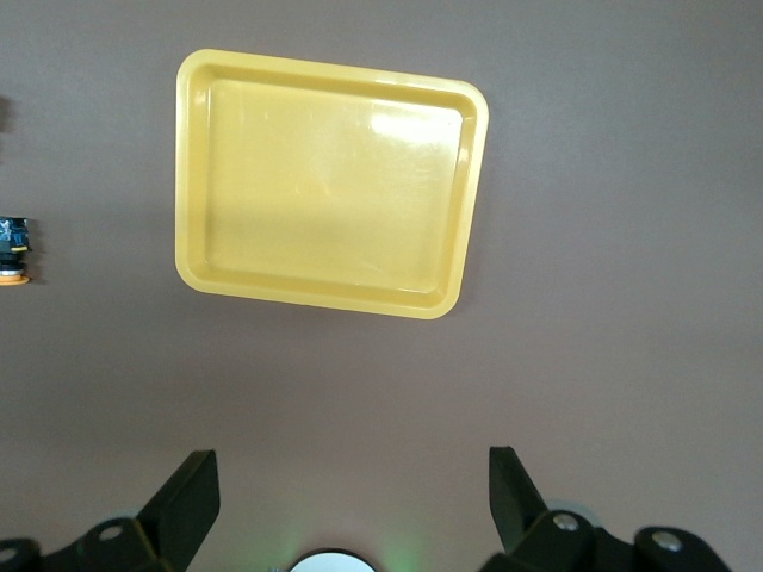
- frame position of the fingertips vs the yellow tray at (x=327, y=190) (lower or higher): Lower.
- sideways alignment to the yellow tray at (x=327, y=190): 5.1 cm left.
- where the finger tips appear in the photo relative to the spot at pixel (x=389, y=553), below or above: Above.
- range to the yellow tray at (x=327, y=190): 53.1 cm.
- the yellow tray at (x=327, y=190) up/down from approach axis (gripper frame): 12.9 cm up.
